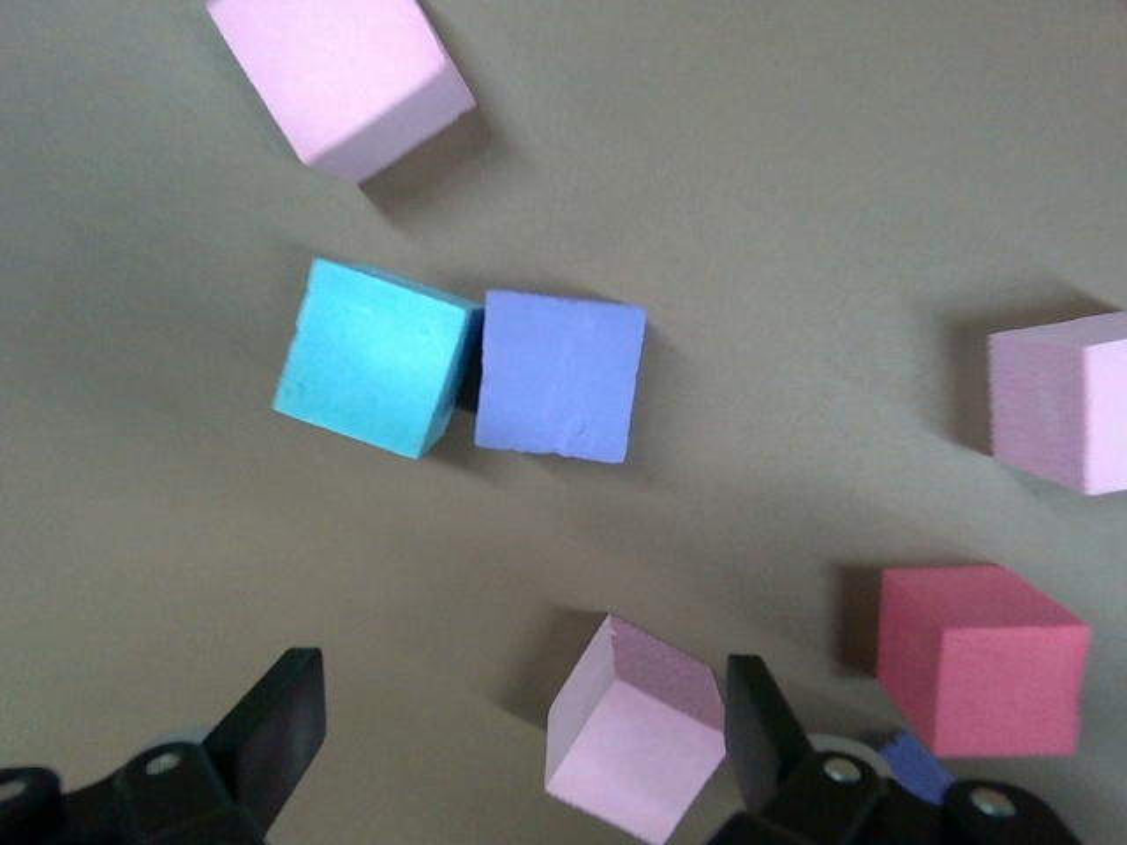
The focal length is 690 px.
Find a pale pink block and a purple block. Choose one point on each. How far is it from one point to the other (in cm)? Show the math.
Pale pink block: at (358, 80), depth ≈ 23.8 cm
Purple block: at (560, 360), depth ≈ 25.7 cm
Gap in the image plane ≈ 12.0 cm
Depth gap = 25.7 - 23.8 = 1.9 cm
Straight-line distance = √(gap in the image plane² + depth gap²) = √(12.0² + 1.9²) = 12.1 cm
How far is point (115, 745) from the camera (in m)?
0.359
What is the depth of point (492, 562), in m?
0.336
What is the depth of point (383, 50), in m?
0.235
